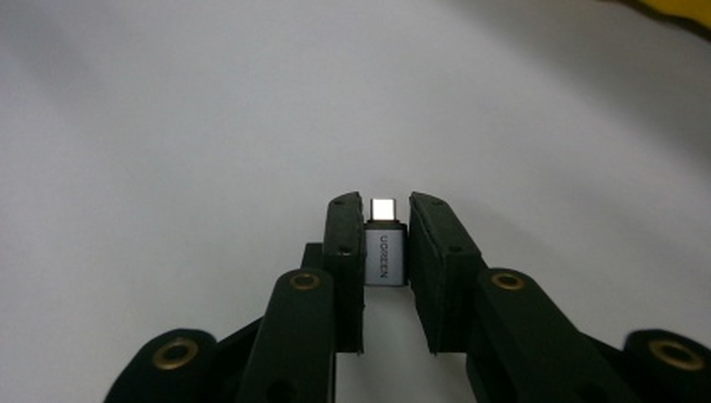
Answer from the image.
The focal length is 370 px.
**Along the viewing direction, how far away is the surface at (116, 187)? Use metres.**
approx. 0.134 m

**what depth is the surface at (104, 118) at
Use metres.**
approx. 0.145 m

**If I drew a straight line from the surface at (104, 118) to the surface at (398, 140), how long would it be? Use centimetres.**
approx. 11.7 cm

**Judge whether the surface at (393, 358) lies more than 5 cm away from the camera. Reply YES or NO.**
YES

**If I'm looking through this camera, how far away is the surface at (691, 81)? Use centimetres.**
approx. 13.4 cm

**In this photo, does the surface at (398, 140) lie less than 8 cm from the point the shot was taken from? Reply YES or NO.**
NO

